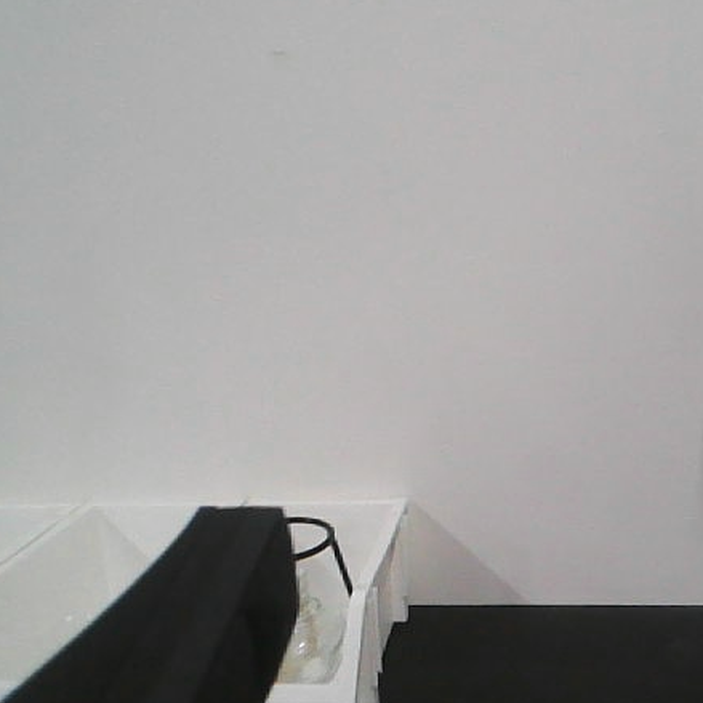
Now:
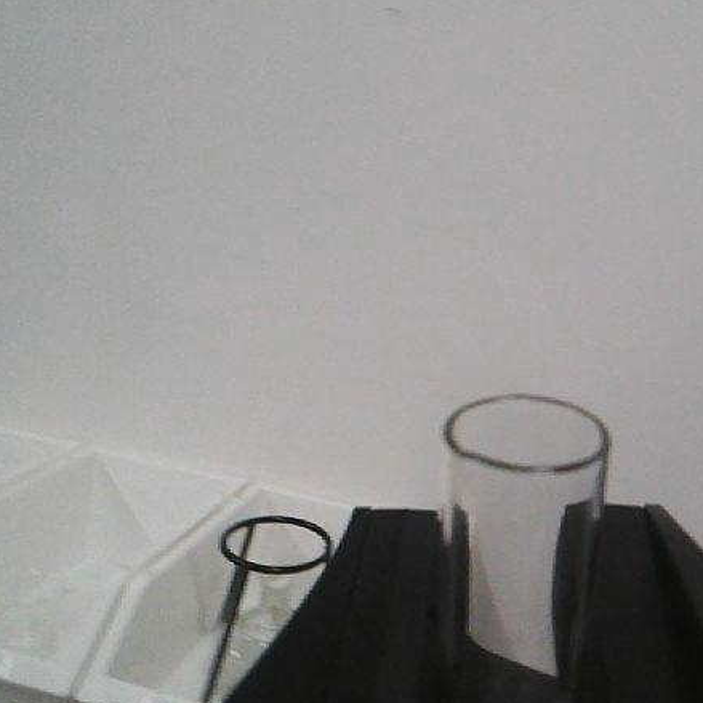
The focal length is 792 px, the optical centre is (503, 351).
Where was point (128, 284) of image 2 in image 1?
[98, 347]
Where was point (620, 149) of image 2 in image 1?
[508, 133]
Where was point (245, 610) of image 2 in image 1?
hidden
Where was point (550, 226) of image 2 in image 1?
[463, 212]
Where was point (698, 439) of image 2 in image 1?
[633, 369]
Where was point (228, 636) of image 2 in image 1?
hidden
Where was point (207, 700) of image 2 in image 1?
hidden
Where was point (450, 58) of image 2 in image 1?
[344, 85]
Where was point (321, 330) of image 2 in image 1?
[282, 349]
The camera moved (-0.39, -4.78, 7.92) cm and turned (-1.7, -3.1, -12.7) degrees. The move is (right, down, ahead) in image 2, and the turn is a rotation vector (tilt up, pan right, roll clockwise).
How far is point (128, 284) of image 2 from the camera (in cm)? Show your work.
In image 1: (98, 347)
Lens distortion: small
Corrected for the turn = (98, 347) rotated by (1.7, 3.1, 12.7) degrees = (162, 242)
Shift in y = 242 - 284 = -42 px
Pixels from centre = 242 - 351 = -109 px
Depth = (focal length * move down - pixels from centre * move ahead) / shift = (792 * (-4.78) - (-109) * 7.92) / (-42) = (-3785.76 - (-863.28)) / (-42) = -2922.48 / (-42) = 69.6 cm
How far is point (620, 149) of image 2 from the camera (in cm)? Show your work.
In image 1: (508, 133)
Lens distortion: small
Corrected for the turn = (508, 133) rotated by (1.7, 3.1, 12.7) degrees = (602, 118)
Shift in y = 118 - 149 = -31 px
Pixels from centre = 118 - 351 = -233 px
Depth = (focal length * move down - pixels from centre * move ahead) / shift = (792 * (-4.78) - (-233) * 7.92) / (-31) = (-3785.76 - (-1845.36)) / (-31) = -1940.4 / (-31) = 62.6 cm
